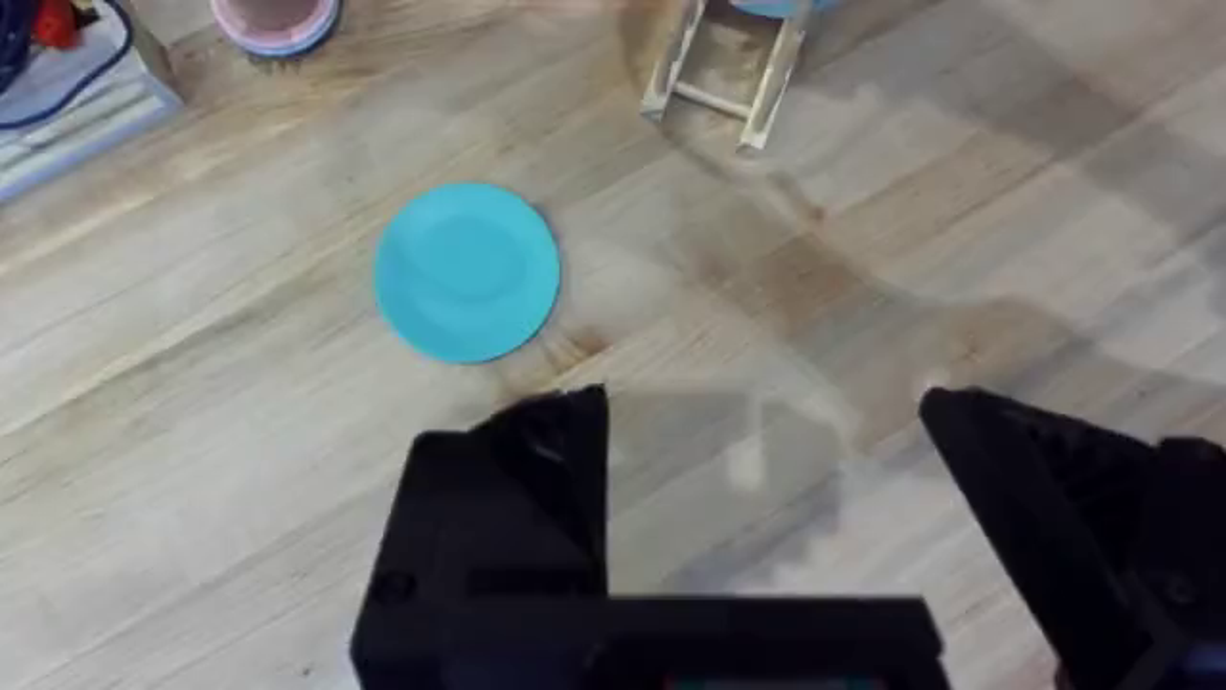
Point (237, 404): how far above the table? Measured up from the table, point (237, 404) is at 0.0 cm.
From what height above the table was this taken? The lens's height over the table is 43.2 cm.
